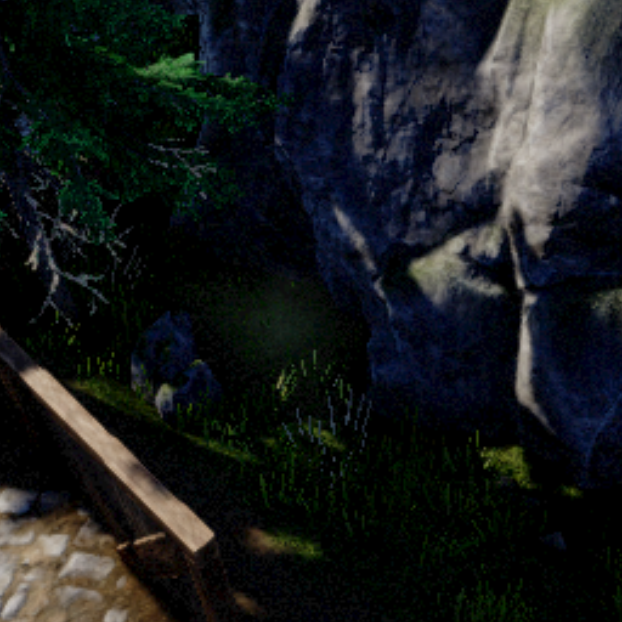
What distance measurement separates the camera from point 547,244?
8.07m

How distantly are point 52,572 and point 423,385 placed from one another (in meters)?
4.36

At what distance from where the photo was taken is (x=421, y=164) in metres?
8.99

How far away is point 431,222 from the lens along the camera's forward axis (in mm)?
9067

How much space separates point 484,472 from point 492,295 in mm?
1962

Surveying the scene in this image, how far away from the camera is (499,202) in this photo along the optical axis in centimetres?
863

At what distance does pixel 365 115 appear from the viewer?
30.2ft

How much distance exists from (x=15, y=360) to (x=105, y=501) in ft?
4.48

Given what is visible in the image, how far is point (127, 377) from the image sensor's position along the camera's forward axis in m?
10.1

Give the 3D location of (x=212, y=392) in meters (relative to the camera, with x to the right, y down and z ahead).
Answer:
(-1.11, 0.87, 9.95)

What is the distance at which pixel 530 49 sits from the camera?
7929 millimetres

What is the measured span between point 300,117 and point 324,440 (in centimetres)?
392

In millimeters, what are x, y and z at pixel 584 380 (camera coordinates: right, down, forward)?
(2938, 694, 8291)

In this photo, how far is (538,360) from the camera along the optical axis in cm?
850

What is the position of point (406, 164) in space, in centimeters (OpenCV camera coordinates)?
(117, -178, 907)

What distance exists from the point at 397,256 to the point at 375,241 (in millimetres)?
323

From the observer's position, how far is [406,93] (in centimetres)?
890
